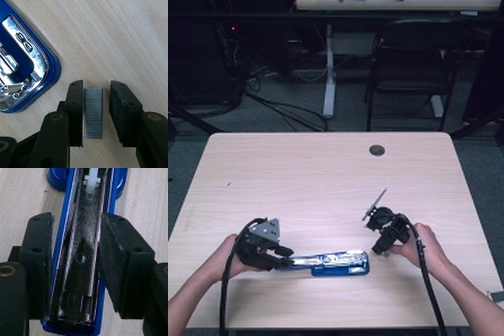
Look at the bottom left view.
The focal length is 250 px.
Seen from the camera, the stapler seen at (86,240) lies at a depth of 10.3cm.
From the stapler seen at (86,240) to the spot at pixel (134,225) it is 6.4cm.
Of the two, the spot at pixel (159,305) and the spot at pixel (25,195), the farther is the spot at pixel (25,195).
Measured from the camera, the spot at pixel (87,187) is 10.9cm away.
